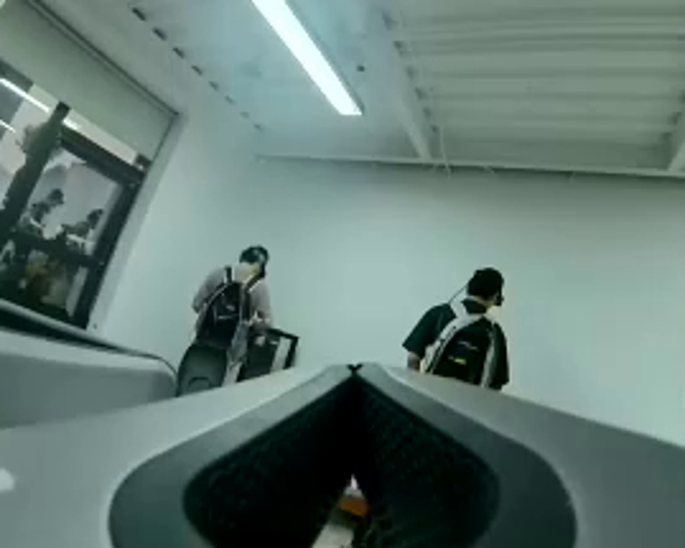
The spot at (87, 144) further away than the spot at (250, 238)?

No.

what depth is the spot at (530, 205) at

Approximately 2.91 m.

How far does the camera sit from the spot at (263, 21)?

Approximately 2.22 m.

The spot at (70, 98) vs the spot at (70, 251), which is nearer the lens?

The spot at (70, 98).

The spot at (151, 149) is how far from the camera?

Approximately 3.30 m.

